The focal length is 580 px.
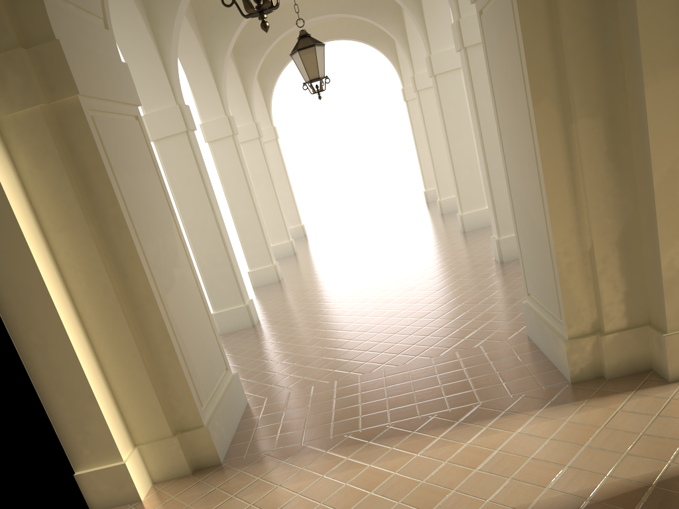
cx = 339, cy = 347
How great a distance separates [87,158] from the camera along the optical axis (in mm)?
4983

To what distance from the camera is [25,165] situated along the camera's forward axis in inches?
194

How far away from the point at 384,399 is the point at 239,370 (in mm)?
3037

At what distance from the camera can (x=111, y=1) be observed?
8751mm

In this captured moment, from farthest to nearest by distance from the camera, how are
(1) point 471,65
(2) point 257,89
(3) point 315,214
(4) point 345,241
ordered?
(3) point 315,214 → (2) point 257,89 → (4) point 345,241 → (1) point 471,65

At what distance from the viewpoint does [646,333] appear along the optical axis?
521 centimetres

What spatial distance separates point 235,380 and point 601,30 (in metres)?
5.02

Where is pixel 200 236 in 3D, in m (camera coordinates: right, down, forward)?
(-2.48, -1.98, 10.37)

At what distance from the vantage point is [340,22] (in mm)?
19429

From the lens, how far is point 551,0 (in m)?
4.50

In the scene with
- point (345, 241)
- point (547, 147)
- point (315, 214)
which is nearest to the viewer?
point (547, 147)

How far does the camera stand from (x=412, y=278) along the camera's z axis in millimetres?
11017

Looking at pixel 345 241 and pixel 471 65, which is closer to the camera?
pixel 471 65

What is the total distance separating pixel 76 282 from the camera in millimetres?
5243

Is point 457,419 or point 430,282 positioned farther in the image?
point 430,282

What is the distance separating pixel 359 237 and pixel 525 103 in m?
12.9

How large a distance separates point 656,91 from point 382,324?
5.05 meters

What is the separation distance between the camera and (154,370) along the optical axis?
561 centimetres

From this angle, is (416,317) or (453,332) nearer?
(453,332)

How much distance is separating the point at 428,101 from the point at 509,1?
1271 cm

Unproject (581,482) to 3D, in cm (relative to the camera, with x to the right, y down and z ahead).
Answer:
(170, 95, 408)

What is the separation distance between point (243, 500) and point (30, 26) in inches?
168

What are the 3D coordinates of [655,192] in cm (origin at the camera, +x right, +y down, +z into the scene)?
(248, -121, 456)
